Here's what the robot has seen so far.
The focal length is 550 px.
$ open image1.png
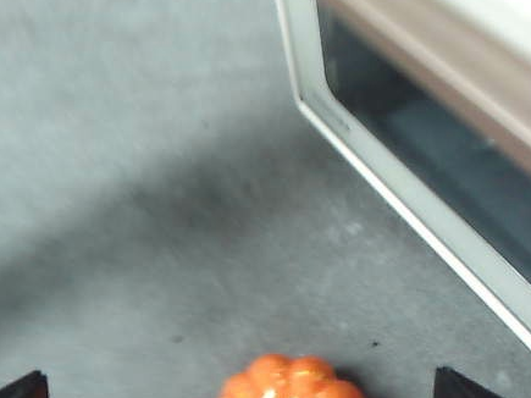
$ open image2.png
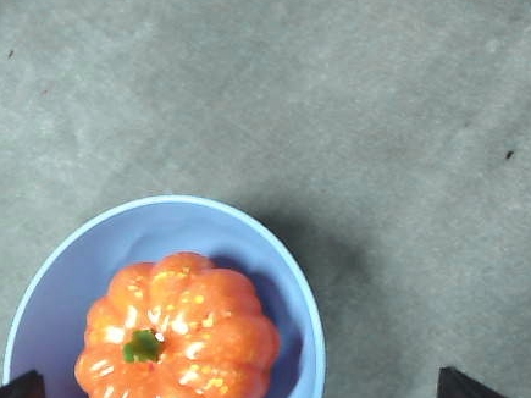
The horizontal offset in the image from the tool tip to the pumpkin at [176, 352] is 2.5cm left.
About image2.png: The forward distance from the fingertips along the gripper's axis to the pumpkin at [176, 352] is 7.6cm.
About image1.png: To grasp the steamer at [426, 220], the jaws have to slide right.
